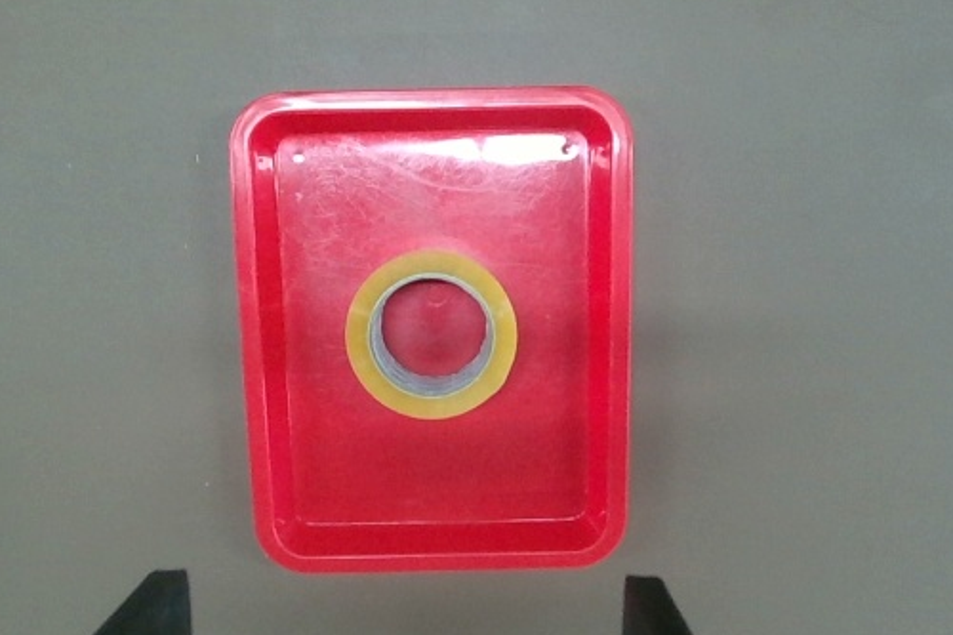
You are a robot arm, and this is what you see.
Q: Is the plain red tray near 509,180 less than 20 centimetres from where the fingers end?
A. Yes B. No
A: B
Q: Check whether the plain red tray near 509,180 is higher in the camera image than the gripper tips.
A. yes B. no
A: A
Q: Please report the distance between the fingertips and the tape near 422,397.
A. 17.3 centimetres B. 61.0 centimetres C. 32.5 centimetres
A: C
